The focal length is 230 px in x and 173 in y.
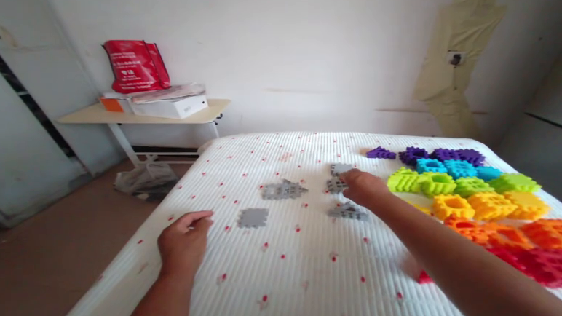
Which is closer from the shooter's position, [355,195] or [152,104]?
[355,195]

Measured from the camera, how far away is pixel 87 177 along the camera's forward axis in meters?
1.721

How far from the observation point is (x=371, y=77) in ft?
4.070

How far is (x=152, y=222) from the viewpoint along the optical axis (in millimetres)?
487

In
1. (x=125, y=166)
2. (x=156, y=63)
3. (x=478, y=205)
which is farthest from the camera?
(x=125, y=166)

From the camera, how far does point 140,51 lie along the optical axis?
45.91 inches

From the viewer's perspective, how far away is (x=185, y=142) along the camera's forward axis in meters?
1.695

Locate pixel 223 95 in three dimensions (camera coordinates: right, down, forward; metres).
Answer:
(-0.371, -0.540, 1.475)

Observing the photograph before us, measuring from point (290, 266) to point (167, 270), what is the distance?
0.556 feet

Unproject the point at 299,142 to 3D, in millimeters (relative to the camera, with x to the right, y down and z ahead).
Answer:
(59, -64, 705)

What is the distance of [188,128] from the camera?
1612mm

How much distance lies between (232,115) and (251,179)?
1069 millimetres

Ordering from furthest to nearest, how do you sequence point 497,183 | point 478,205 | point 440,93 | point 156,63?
point 156,63, point 440,93, point 497,183, point 478,205

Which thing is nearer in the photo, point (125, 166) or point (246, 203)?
point (246, 203)

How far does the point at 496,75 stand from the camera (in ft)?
3.092

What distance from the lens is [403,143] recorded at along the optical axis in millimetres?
669

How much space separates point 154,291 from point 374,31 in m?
1.516

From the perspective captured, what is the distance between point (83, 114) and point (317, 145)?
1.444m

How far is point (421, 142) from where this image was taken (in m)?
0.669

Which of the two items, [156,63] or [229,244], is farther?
[156,63]

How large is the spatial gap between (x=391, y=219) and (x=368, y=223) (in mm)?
115

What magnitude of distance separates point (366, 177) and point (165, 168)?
126.8cm

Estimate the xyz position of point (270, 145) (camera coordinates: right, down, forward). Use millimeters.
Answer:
(-31, -55, 706)
